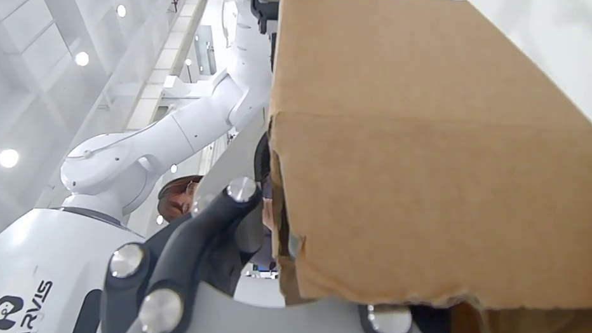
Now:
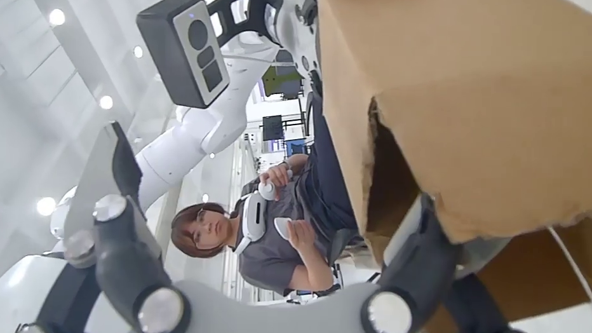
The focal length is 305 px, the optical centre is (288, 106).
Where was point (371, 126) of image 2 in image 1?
moved
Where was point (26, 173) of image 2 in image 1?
out of view
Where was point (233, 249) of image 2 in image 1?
hidden
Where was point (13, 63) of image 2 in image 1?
out of view
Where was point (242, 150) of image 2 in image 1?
hidden
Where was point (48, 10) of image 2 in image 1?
out of view
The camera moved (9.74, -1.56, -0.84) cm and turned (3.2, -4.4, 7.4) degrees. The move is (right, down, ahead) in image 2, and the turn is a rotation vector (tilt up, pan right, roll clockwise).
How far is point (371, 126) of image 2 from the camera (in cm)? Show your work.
In image 1: it moved, so can't triangulate
Depth by eye ≈ 8.2 cm
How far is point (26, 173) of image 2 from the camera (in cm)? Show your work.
In image 1: out of view, so can't triangulate
Depth by eye ≈ 409.0 cm
